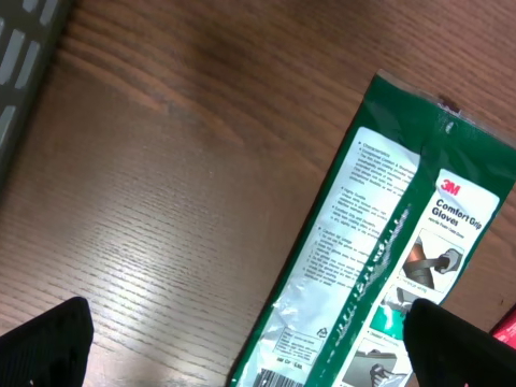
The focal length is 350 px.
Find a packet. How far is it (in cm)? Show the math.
Location: (423, 172)
Edge pixels: (303, 226), (444, 297)
Span in the image = √((444 - 303)² + (297 - 226)²) = 158 px
Actual span ≈ 12.5 cm
Depth = focal length · actual span / span in the image = 350 · 12.5 / 158 = 27.7 cm
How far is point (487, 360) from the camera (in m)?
0.060
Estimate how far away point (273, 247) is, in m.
0.265
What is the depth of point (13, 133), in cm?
21.0
